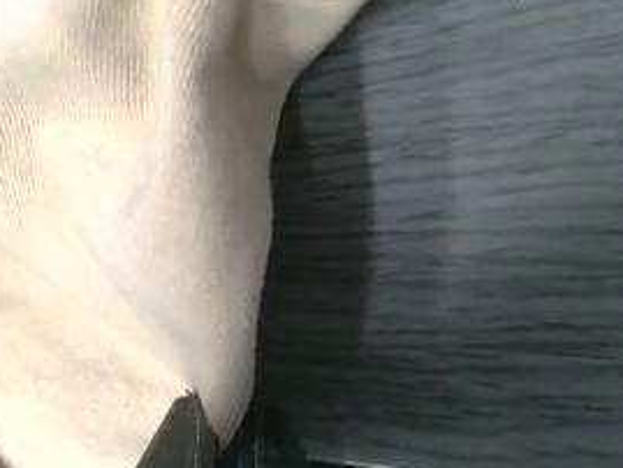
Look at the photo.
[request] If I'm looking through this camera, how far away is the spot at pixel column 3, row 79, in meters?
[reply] The spot at pixel column 3, row 79 lies at roughly 0.137 m from the camera.
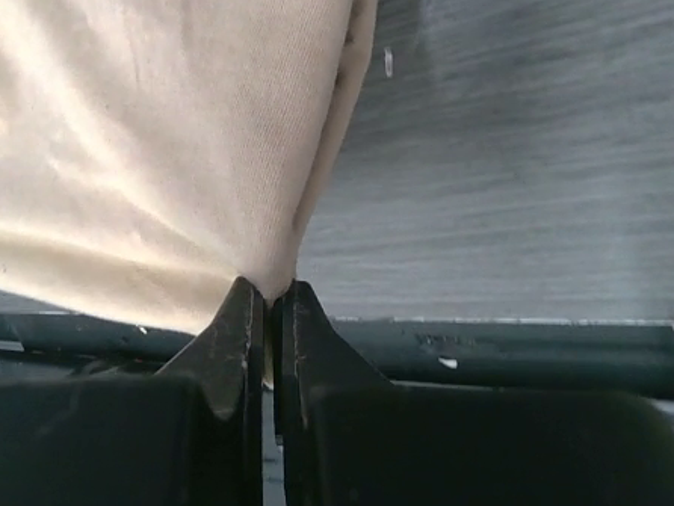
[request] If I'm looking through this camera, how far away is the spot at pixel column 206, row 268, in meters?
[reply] The spot at pixel column 206, row 268 lies at roughly 0.176 m from the camera.
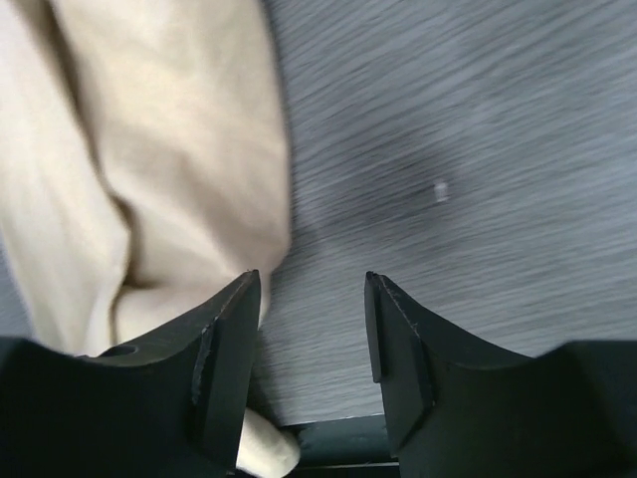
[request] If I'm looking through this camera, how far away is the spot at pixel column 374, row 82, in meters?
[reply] The spot at pixel column 374, row 82 lies at roughly 0.148 m from the camera.
